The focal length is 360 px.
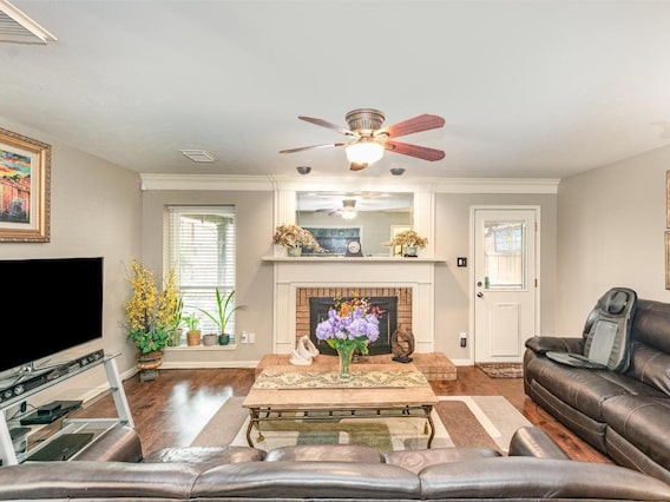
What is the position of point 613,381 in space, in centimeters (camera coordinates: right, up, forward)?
(220, -103, 274)

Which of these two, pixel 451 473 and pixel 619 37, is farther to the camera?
pixel 619 37

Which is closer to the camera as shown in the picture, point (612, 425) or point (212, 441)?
point (612, 425)

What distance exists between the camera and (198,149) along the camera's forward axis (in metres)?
3.49

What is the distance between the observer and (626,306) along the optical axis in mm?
3067

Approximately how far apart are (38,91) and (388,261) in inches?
143

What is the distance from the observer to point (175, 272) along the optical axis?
484 cm

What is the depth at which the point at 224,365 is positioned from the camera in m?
4.75

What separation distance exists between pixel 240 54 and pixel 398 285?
3.48 metres

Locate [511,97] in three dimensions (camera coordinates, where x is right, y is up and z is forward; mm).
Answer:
(1106, 964, 2202)

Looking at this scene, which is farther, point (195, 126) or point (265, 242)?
point (265, 242)

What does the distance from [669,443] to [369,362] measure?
266 cm

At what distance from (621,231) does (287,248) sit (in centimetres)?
382

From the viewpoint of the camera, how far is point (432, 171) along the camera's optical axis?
4292 mm

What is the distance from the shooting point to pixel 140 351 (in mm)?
4279

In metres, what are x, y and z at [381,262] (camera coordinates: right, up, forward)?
(0.61, -0.15, 4.68)

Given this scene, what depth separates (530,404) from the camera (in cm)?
344

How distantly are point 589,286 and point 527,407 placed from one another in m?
1.79

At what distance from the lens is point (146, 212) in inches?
188

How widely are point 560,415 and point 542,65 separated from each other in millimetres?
2719

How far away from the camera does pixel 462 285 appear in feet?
15.7

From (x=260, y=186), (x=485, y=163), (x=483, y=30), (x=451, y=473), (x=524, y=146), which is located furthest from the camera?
(x=260, y=186)

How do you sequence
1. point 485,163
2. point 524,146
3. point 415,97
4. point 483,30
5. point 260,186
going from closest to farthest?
point 483,30 < point 415,97 < point 524,146 < point 485,163 < point 260,186
